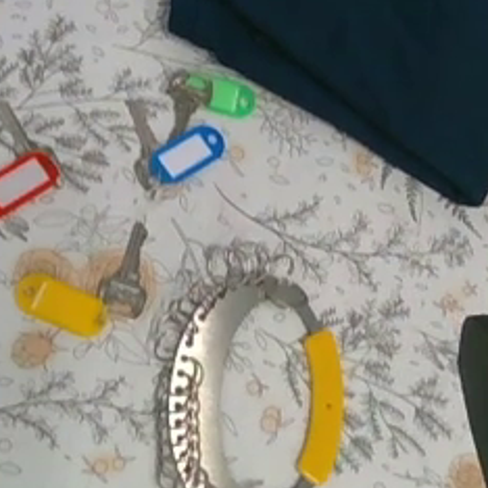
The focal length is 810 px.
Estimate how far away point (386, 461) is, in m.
0.438
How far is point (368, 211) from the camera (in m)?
0.479
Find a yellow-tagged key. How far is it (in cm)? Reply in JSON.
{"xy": [61, 303], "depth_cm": 41.4}
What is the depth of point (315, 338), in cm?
44.4
